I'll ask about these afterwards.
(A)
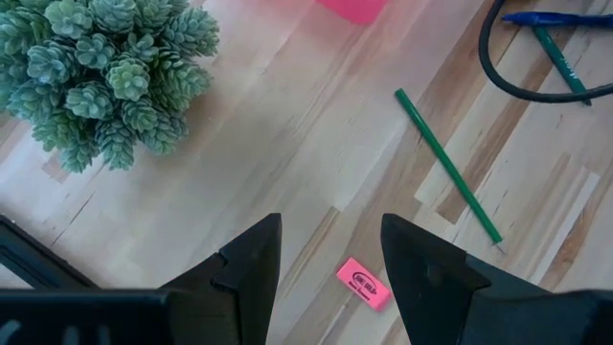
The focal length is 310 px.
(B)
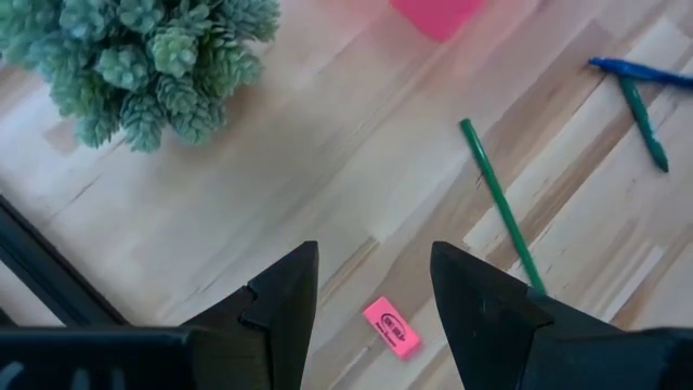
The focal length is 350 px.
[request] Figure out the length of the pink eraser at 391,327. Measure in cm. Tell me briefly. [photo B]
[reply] It comes to about 4.9 cm.
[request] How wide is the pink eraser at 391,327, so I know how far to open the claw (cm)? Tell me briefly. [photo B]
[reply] roughly 2.1 cm
